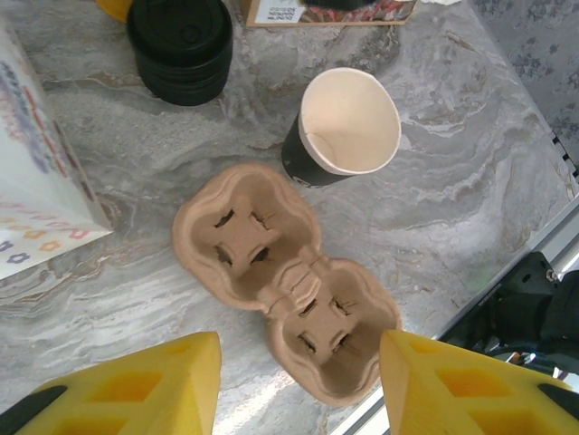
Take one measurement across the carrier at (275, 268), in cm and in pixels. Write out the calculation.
True span ≈ 20.9 cm
Edges: (202, 188), (377, 379)
Apparent span = √((377 − 202)² + (379 − 188)²) = 259 px
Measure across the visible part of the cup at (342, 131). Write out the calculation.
True span ≈ 8.5 cm
Edges: (298, 113), (394, 153)
Apparent span = √((394 − 298)² + (153 − 113)²) = 104 px
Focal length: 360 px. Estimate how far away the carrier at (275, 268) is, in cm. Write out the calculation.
Distance = focal length × true span ÷ apparent span = 360 × 20.9 ÷ 259 = 29.1 cm
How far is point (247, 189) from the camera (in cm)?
30.8
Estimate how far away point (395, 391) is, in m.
0.081
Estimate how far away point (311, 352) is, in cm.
31.4
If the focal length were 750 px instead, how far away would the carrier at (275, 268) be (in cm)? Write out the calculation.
Distance = focal length × true span ÷ apparent span = 750 × 20.9 ÷ 259 = 60.5 cm
